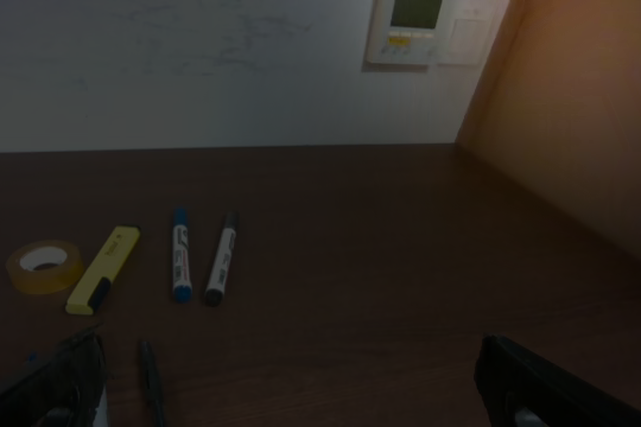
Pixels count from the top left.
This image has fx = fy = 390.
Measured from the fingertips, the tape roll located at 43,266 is 339 millimetres away.
